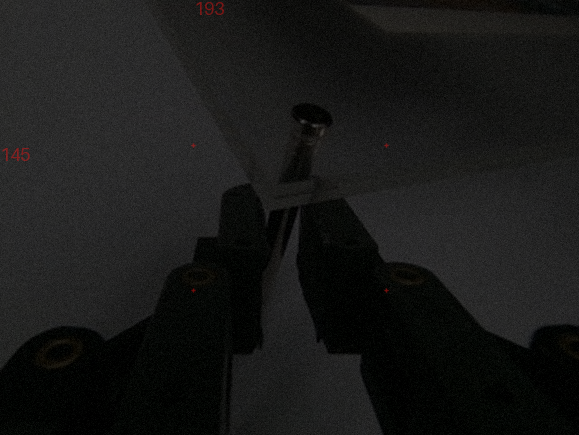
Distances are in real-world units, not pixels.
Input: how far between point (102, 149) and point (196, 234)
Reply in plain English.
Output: Around 0.050m.
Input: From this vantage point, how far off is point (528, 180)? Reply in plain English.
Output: Close to 0.208m.
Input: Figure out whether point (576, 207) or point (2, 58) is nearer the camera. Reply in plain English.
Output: Point (2, 58) is closer.
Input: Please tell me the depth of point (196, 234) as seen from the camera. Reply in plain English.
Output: Somewhere near 0.132m.
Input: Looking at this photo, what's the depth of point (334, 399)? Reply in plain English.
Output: About 0.115m from the camera.
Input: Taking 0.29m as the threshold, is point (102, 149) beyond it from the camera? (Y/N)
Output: N
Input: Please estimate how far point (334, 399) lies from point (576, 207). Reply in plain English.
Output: Roughly 0.167m in a straight line.
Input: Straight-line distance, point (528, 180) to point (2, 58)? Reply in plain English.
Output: Roughly 0.249m in a straight line.
